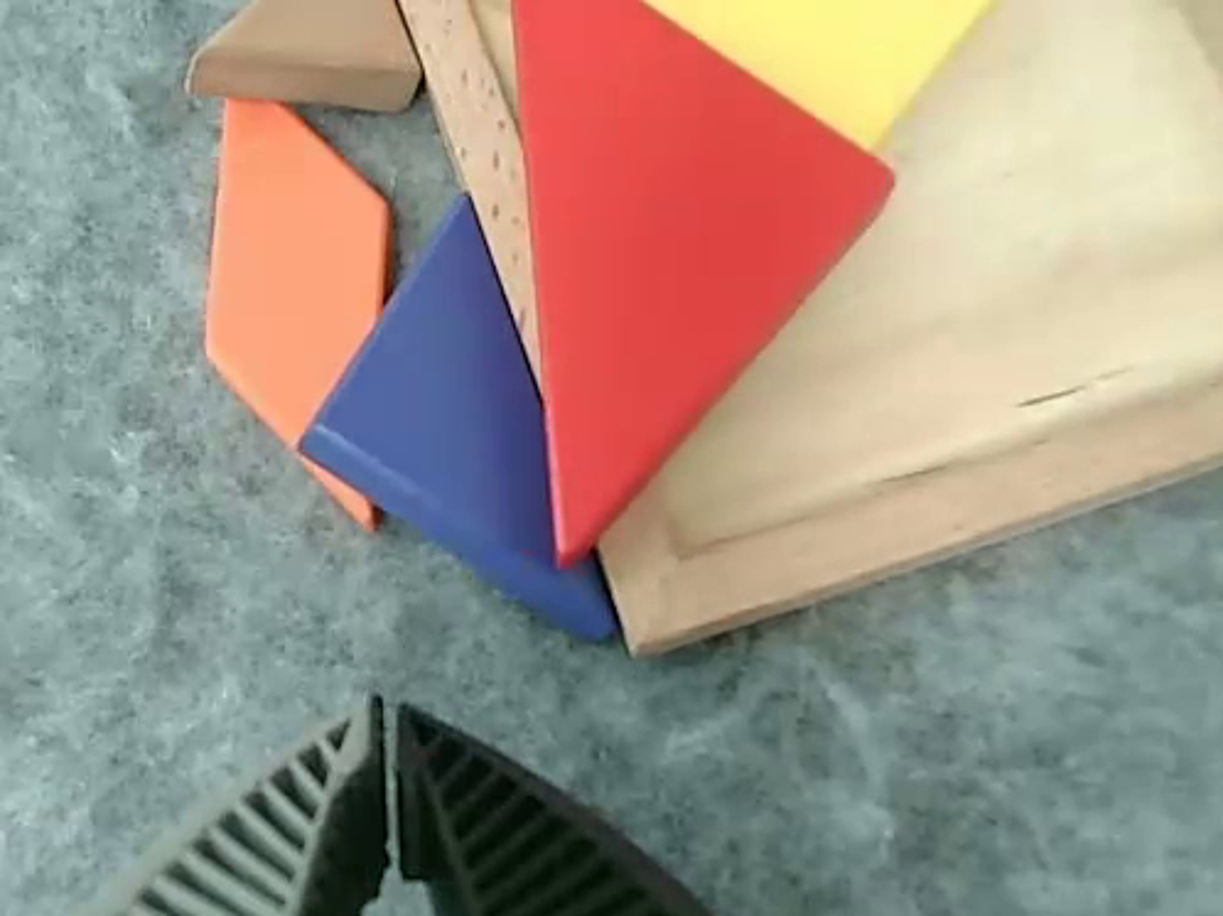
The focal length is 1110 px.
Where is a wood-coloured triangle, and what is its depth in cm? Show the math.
Position in the image: (318, 50)
Edges: (197, 56), (416, 56)
Size in pixels = 416 − 197 = 219 px
Physical size ≈ 3.0 cm
Depth = focal length × physical size / size in pixels = 1110 × 3.0 / 219 = 15.2 cm
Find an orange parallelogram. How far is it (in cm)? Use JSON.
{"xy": [293, 273], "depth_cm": 14.9}
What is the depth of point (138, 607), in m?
0.142
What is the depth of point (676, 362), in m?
0.127
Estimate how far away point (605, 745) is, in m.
0.135
